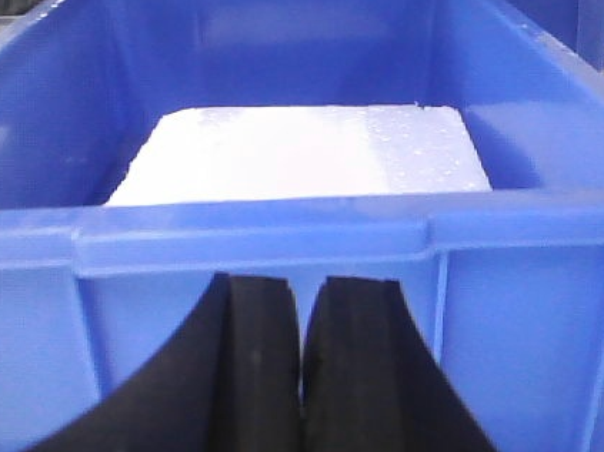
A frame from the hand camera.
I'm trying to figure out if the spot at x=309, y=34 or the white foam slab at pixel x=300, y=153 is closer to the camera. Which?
the white foam slab at pixel x=300, y=153
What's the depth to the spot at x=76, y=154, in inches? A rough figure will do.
roughly 21 inches
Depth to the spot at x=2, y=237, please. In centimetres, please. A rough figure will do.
roughly 24 centimetres
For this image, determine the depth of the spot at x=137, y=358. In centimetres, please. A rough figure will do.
roughly 28 centimetres
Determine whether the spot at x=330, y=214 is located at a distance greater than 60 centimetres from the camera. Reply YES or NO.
NO
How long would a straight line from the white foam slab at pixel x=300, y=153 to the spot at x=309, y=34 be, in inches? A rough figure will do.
roughly 8 inches
